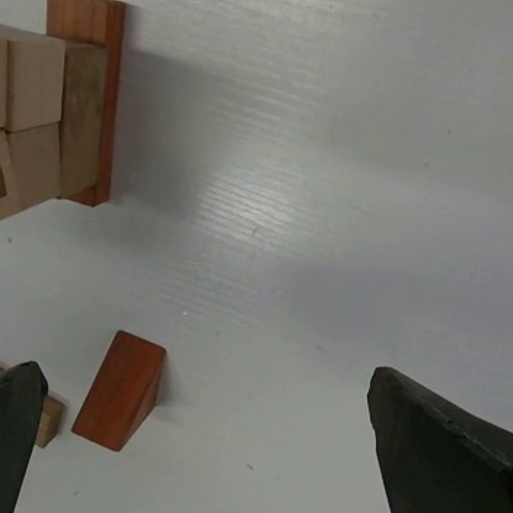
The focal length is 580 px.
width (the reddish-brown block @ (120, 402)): 3 cm.
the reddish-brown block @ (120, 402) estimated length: 6 cm.
